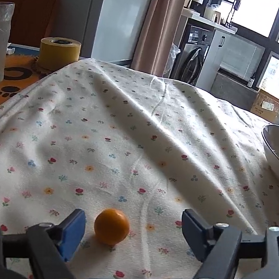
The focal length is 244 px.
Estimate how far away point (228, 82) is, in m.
2.59
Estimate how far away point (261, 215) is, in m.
0.23
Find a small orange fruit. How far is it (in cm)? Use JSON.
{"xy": [111, 226], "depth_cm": 16.0}
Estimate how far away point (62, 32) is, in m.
0.91
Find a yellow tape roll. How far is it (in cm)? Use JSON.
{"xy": [59, 52], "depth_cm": 39.5}
